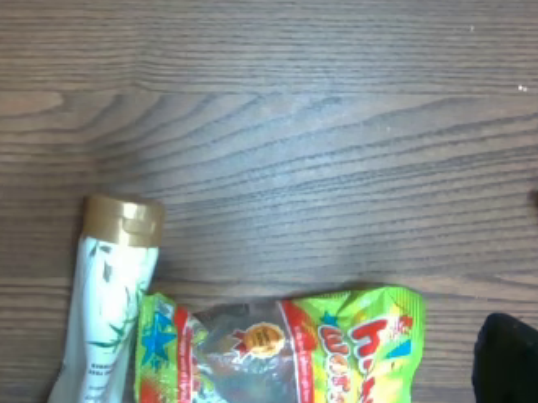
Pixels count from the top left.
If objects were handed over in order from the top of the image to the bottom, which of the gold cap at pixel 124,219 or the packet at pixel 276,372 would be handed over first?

The gold cap

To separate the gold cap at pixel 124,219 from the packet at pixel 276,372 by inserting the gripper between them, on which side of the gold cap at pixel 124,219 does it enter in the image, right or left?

Right

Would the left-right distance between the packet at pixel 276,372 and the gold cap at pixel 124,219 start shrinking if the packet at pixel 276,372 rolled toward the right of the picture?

No

